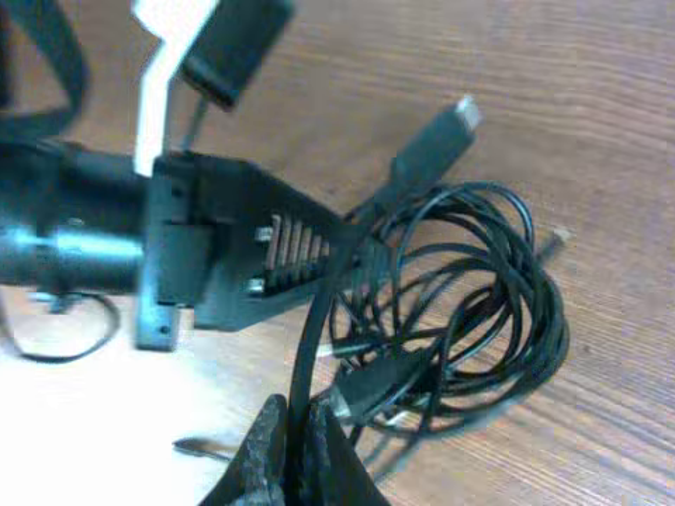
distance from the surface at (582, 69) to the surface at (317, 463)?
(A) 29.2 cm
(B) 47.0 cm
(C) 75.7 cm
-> (A) 29.2 cm
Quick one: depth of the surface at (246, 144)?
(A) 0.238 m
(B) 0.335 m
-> (B) 0.335 m
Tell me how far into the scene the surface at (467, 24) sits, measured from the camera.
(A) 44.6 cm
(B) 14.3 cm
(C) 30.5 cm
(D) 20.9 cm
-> (C) 30.5 cm
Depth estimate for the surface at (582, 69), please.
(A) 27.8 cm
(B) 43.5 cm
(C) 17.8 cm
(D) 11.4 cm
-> (A) 27.8 cm
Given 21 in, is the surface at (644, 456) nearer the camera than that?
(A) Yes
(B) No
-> (A) Yes
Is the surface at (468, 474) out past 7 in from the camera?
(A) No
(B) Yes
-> (B) Yes
